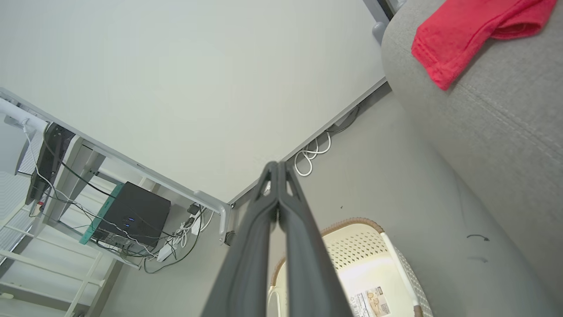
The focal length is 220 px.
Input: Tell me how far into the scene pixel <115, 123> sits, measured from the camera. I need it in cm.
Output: 75.4 centimeters
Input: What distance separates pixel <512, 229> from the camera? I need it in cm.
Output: 21.6 centimeters
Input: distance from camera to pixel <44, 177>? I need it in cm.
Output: 82.6 centimeters
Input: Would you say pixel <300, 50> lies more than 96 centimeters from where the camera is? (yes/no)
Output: no
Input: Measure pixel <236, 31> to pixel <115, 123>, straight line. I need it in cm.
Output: 54.5 centimeters
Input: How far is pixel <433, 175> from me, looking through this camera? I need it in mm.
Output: 511 millimeters
